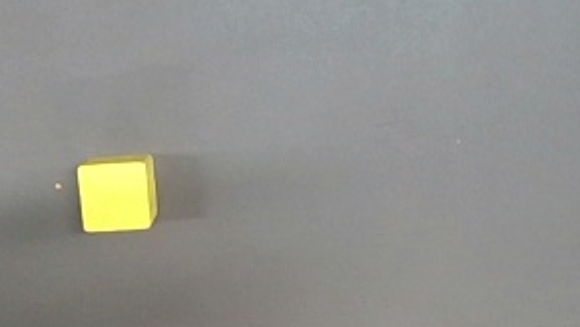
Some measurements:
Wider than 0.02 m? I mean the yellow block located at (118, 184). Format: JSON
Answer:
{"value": true}
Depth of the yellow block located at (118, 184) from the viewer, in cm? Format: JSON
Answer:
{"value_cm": 55.0}
